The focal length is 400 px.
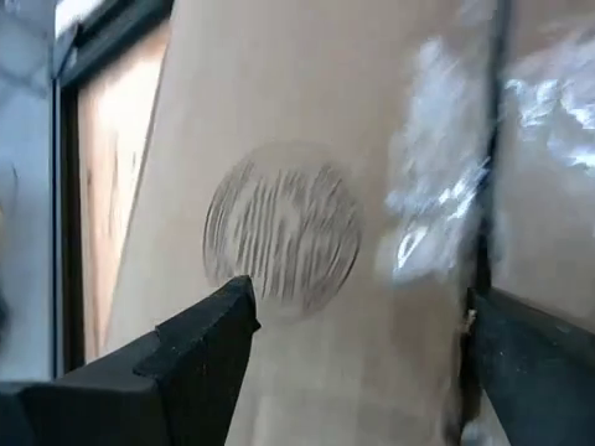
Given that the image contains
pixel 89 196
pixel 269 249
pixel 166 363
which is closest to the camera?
pixel 166 363

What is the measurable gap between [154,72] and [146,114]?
4.2 centimetres

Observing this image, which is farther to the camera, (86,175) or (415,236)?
(86,175)

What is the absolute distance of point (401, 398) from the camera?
0.101 metres

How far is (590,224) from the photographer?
0.088 metres

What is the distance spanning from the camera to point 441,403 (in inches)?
3.79

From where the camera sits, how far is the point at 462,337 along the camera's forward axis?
0.098 metres

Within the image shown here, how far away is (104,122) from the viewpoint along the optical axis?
1.258 ft

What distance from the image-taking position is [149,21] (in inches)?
15.10

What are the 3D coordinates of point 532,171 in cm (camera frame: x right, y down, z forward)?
(5.8, -1.3, 9.6)

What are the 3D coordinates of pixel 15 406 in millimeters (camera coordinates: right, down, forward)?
(-24, 16, 36)

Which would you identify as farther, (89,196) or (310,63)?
(89,196)

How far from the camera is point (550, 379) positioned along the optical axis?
6.8cm

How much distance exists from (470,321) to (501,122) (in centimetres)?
5.2

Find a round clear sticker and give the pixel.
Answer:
(283, 229)

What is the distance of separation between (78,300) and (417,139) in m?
0.332

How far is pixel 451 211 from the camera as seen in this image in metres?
0.103

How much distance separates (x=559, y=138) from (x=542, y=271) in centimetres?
3.3
